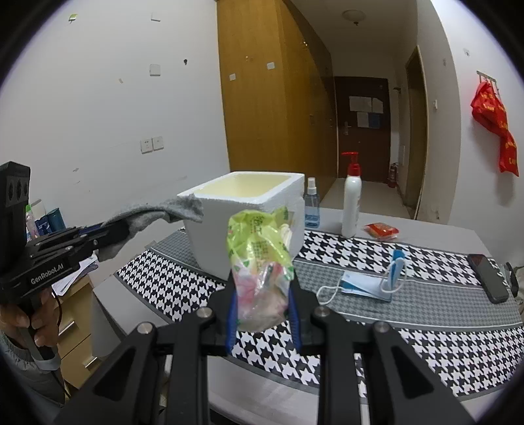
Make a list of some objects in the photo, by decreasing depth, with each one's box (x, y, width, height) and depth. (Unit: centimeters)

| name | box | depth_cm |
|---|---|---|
| brown door | [335, 77, 56, 105] | 314.5 |
| red fire extinguisher | [387, 163, 11, 25] | 306.3 |
| clear blue spray bottle | [305, 177, 15, 51] | 49.4 |
| red snack packet | [364, 222, 35, 19] | 42.1 |
| white pump bottle | [342, 152, 20, 86] | 40.2 |
| white foam box | [179, 171, 126, 109] | 28.2 |
| blue face mask | [316, 250, 89, 55] | 27.6 |

